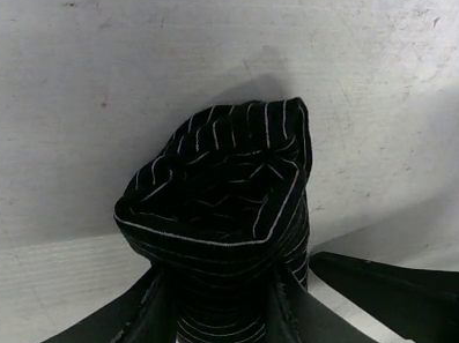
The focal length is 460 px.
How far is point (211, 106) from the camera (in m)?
0.134
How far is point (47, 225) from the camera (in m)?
0.141
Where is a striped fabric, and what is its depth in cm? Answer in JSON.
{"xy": [214, 210], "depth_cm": 13.3}
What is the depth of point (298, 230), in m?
0.134
